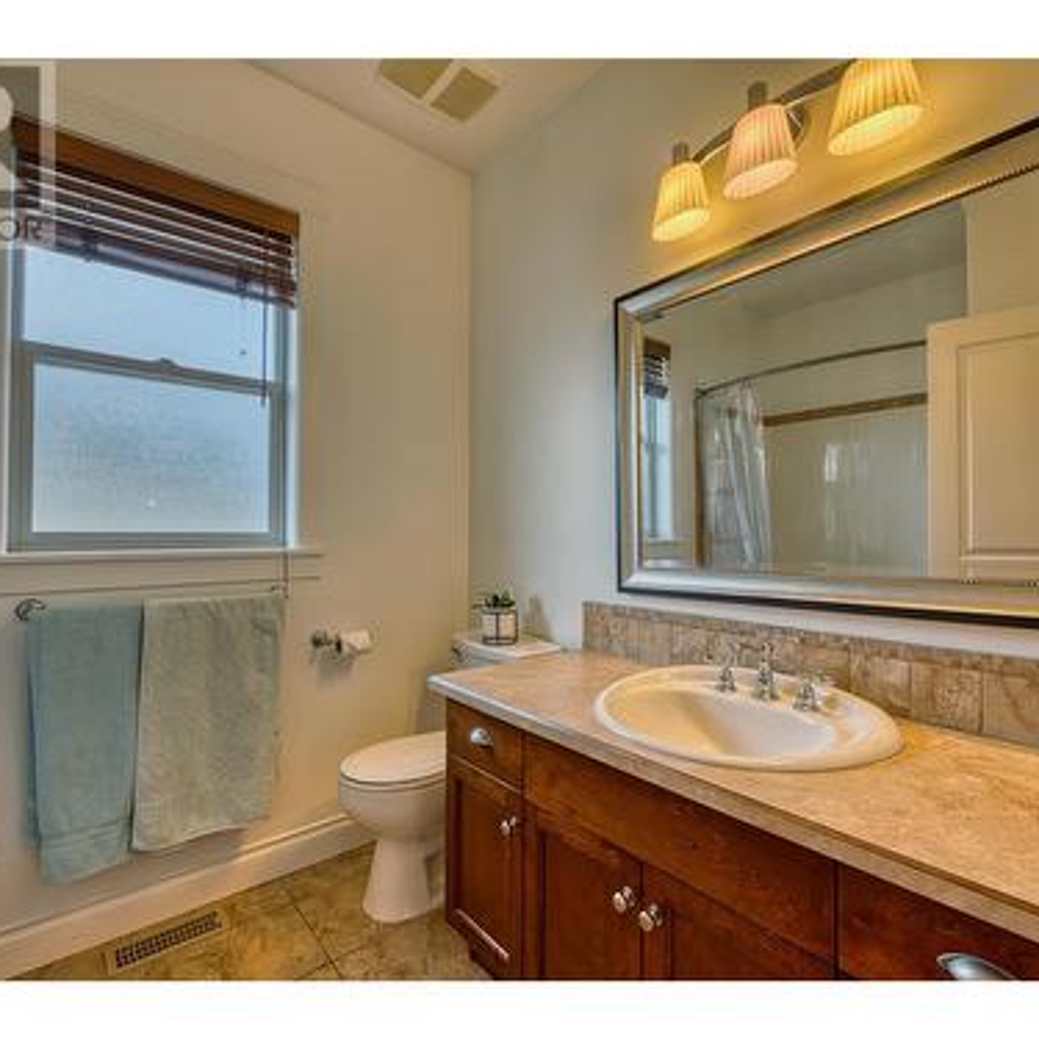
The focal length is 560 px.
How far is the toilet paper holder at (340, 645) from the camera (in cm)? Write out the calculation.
Endpoints: (308, 642), (372, 643)
Physical size ≈ 22.2 cm
Size in pixels = √((372 − 308)² + (643 − 642)²) = 64 px
Depth = focal length × physical size / size in pixels = 560 × 22.2 / 64 = 194.2 cm
